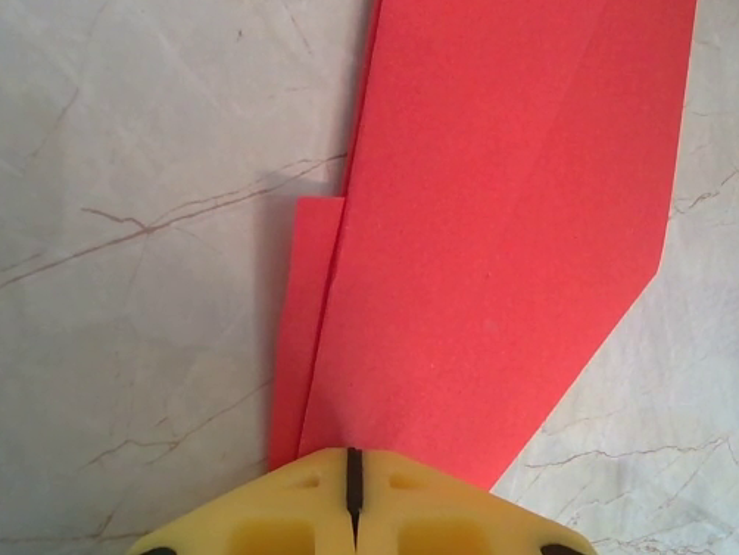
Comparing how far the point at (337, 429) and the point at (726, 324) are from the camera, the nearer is the point at (337, 429).
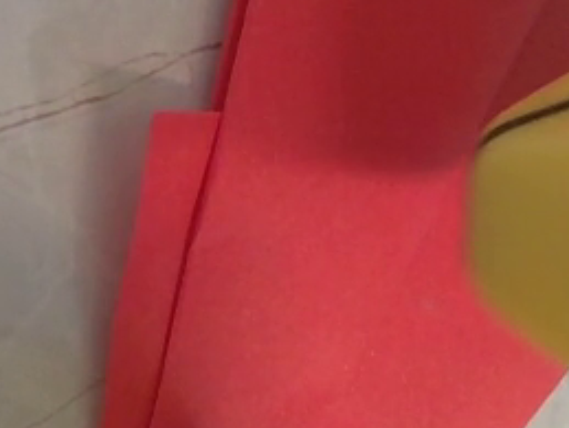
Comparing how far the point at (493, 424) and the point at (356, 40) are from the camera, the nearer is the point at (356, 40).
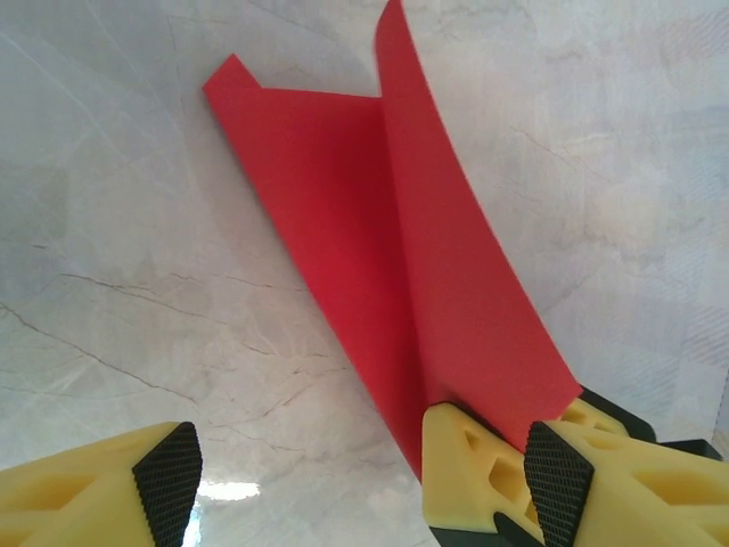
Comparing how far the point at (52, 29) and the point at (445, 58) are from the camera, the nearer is the point at (52, 29).
